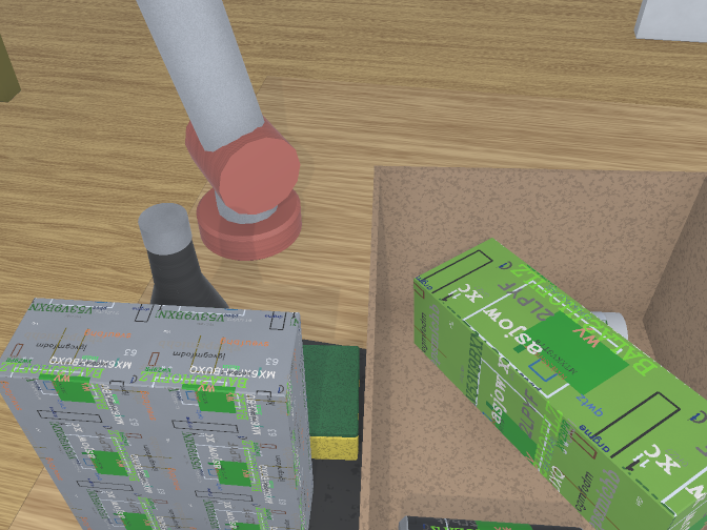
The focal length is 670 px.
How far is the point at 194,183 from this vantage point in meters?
2.121

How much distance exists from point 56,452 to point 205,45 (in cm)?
34.2

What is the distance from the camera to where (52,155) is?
7.355ft

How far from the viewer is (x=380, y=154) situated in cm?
86.0

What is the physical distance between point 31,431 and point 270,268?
0.347 metres

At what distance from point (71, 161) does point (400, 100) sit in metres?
1.621

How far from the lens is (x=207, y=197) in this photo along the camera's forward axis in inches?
29.10

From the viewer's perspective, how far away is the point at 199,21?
1.780ft

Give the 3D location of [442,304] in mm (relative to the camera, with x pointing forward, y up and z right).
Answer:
(446, -26, 58)

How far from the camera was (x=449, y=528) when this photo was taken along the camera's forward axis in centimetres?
43.7

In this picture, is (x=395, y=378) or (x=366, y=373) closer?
(x=366, y=373)

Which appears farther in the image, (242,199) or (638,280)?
(242,199)

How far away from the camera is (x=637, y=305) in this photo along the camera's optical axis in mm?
638

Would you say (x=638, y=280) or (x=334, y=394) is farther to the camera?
(x=638, y=280)

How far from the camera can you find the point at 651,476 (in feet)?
1.150

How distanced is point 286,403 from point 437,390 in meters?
0.265

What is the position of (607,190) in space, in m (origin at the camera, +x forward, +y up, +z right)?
(0.550, 0.059, 0.202)
